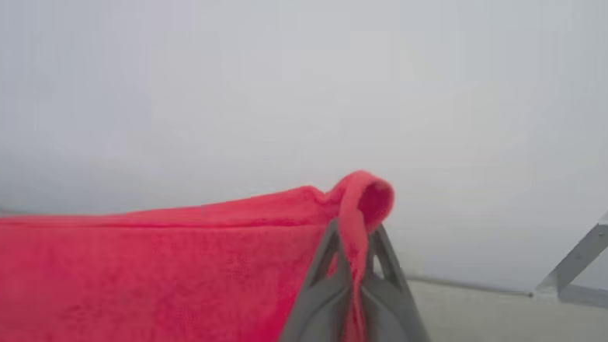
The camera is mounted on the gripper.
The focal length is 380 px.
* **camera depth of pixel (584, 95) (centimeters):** 29.0
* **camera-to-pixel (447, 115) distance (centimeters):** 32.9
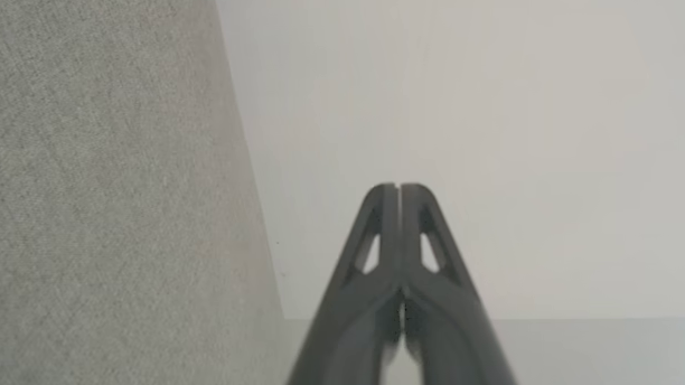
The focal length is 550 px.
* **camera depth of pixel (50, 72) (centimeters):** 20.4
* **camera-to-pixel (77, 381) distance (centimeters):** 23.4
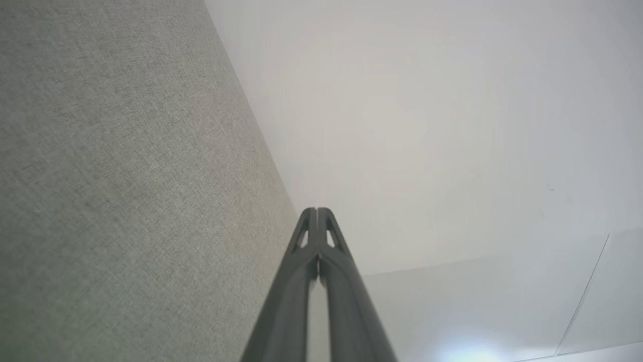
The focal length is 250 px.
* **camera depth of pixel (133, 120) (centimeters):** 17.2
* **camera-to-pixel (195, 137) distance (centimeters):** 23.1
